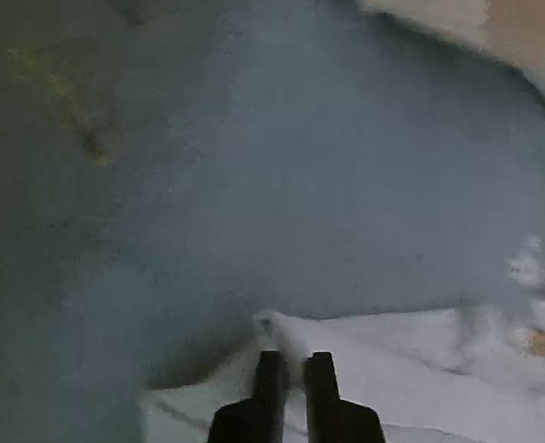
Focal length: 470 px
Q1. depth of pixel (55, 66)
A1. 13.5 centimeters

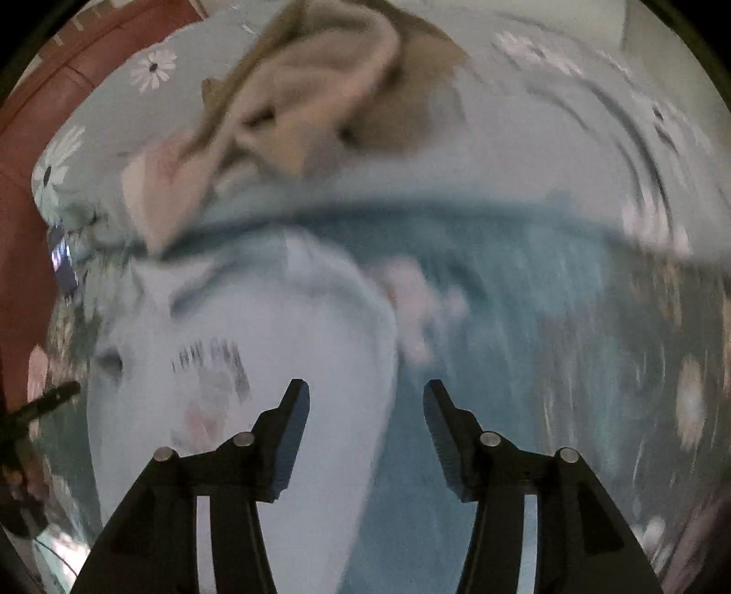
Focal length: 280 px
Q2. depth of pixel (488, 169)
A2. 19.9 centimeters

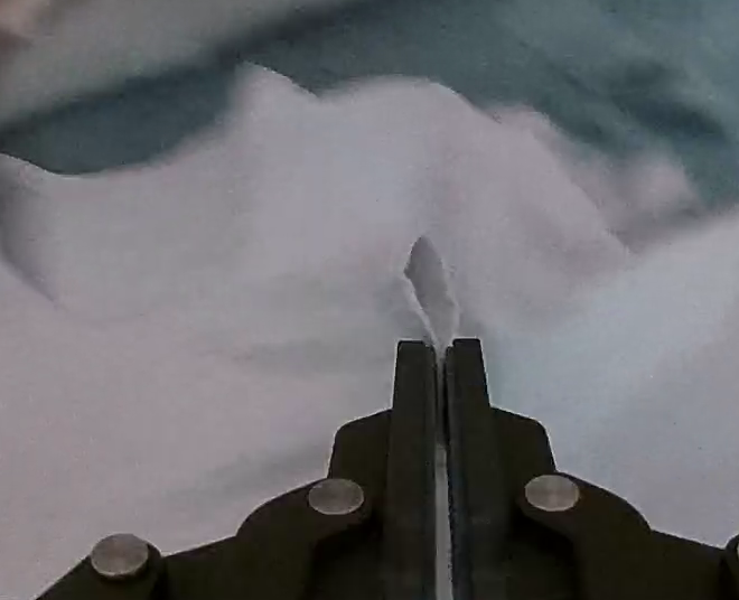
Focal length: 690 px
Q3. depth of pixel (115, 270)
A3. 23.0 centimeters

